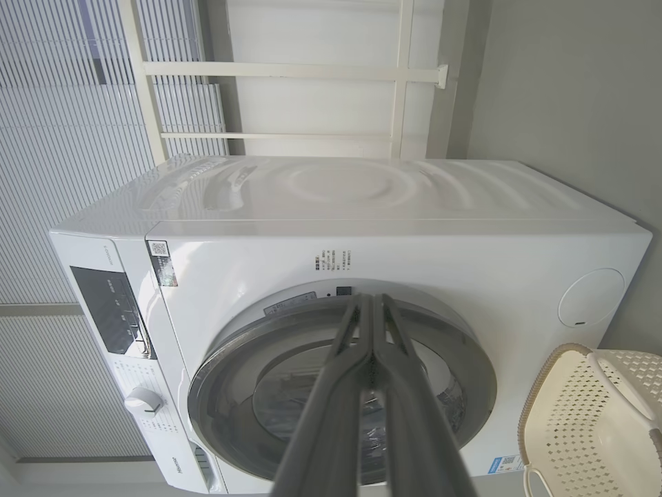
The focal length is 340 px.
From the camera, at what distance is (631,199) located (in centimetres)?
49.8

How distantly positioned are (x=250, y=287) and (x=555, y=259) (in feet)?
1.366

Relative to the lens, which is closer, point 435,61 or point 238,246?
point 238,246

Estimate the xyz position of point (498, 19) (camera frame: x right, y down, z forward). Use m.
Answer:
(0.475, -0.653, 0.957)

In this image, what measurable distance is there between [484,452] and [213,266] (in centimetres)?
57.9

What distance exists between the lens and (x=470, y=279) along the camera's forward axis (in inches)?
17.57

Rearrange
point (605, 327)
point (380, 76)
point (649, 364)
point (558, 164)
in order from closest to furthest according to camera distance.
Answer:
point (649, 364), point (605, 327), point (558, 164), point (380, 76)

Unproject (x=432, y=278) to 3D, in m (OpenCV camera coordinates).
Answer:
(0.136, 0.041, 0.446)

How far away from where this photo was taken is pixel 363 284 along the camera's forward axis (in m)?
0.449

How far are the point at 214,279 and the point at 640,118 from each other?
0.676 metres

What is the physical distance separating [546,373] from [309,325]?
388 millimetres

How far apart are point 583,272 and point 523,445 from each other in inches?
12.90

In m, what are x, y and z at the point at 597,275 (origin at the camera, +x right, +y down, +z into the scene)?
(0.381, 0.038, 0.444)

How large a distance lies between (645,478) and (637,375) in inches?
8.36

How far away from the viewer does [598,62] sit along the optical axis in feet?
1.885

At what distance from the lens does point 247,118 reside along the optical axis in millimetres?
1293

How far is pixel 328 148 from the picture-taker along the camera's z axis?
4.450ft

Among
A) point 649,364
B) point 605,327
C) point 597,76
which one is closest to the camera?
point 649,364

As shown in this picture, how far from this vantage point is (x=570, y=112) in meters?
0.648

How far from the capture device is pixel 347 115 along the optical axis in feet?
4.265

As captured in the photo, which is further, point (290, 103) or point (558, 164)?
point (290, 103)

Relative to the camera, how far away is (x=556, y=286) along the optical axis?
45.0cm
